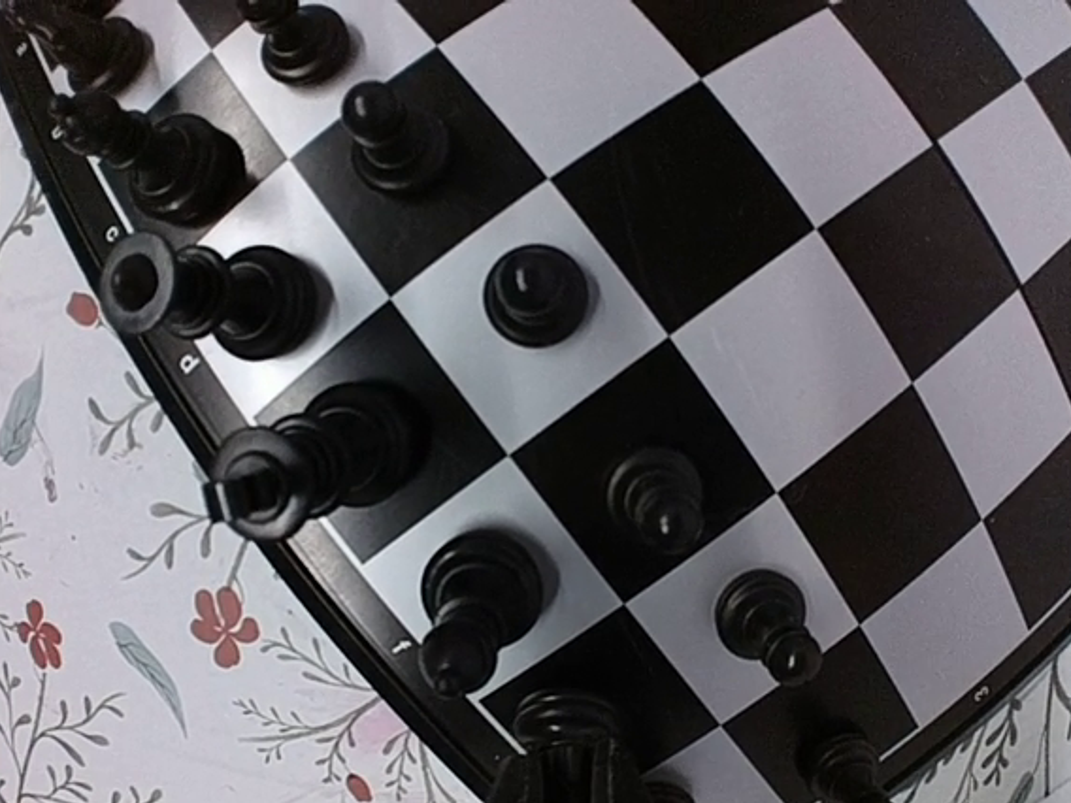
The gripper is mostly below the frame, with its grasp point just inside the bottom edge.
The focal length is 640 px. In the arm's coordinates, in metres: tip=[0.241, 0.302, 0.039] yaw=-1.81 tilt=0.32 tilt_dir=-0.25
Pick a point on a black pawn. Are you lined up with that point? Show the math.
Black pawn: pixel (398, 155)
Where the gripper would land: (567, 749)
Error right in the image ≈ -0.023 m
Error up in the image ≈ 0.097 m
Image right, in the arm's axes = (cos(yaw), sin(yaw)) = (cos(-1.81), sin(-1.81)) = (-0.237, -0.972)
Image up, in the arm's axes = (-sin(yaw), cos(yaw)) = (0.972, -0.237)
Move = error right × image right + error up × image up = -0.023 × (-0.237, -0.972) + 0.097 × (0.972, -0.237) = (0.100, -0.001) m
Target = tip + move = (0.241, 0.302) + (0.100, -0.001) = (0.341, 0.301) m
Distance to move = √(0.100² + (-0.001)²) = 0.100 m
Lined up (within 0.02 m)? 0.100 ≥ 0.02, so no
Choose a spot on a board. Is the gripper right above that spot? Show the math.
Board: pixel (860, 225)
Where the gripper would land: (567, 749)
Error right in the image ≈ 0.052 m
Error up in the image ≈ 0.089 m
Image right, in the arm's axes = (cos(yaw), sin(yaw)) = (cos(-1.81), sin(-1.81)) = (-0.237, -0.972)
Image up, in the arm's axes = (-sin(yaw), cos(yaw)) = (0.972, -0.237)
Move = error right × image right + error up × image up = 0.052 × (-0.237, -0.972) + 0.089 × (0.972, -0.237) = (0.074, -0.072) m
Target = tip + move = (0.241, 0.302) + (0.074, -0.072) = (0.315, 0.230) m
Distance to move = √(0.074² + (-0.072)²) = 0.103 m
Lined up (within 0.02 m)? 0.103 ≥ 0.02, so no
